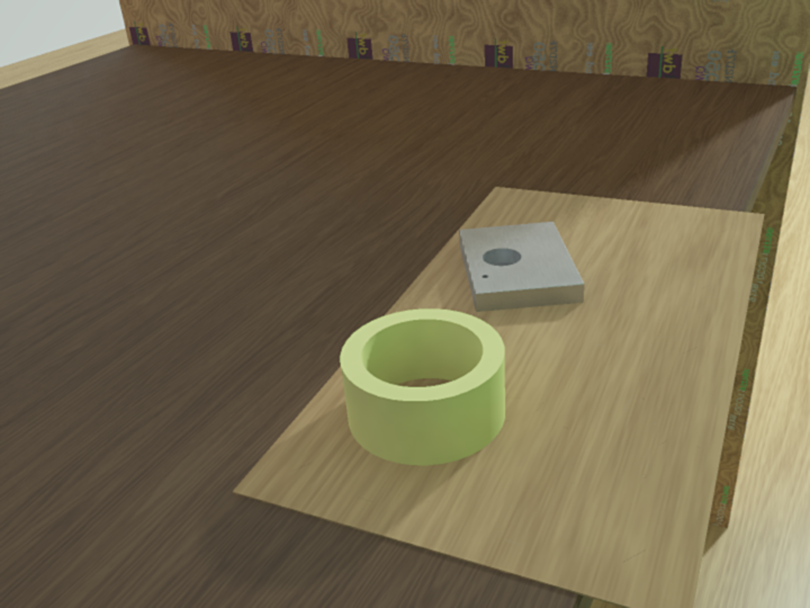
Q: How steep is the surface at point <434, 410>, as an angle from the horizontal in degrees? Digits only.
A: 90
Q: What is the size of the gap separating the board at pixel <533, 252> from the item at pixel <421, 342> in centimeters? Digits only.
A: 7.8
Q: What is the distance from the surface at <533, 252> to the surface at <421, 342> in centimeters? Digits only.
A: 17.4
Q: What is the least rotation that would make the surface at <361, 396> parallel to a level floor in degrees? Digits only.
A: 90
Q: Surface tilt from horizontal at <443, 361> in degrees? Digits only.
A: 90
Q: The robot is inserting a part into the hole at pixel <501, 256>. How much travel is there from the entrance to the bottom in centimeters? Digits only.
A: 1.3
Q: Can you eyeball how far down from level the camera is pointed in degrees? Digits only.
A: 30
